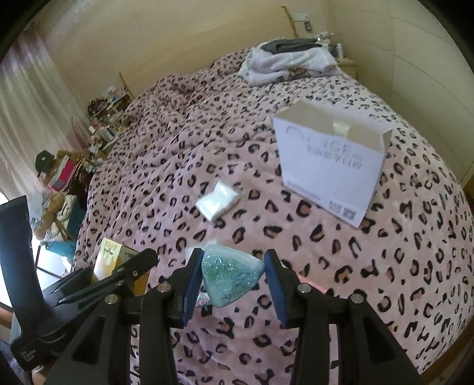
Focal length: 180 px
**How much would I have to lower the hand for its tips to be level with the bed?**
23 cm.

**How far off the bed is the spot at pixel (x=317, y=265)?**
0 cm.

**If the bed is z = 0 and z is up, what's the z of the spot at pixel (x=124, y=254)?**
25 cm.

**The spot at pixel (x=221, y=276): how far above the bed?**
25 cm.

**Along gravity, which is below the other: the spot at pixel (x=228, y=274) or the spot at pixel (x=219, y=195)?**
The spot at pixel (x=219, y=195).

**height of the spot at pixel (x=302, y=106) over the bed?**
14 cm.

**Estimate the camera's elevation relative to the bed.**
35 cm.

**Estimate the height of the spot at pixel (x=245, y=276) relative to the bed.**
25 cm.

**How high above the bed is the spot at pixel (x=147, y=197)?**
0 cm.

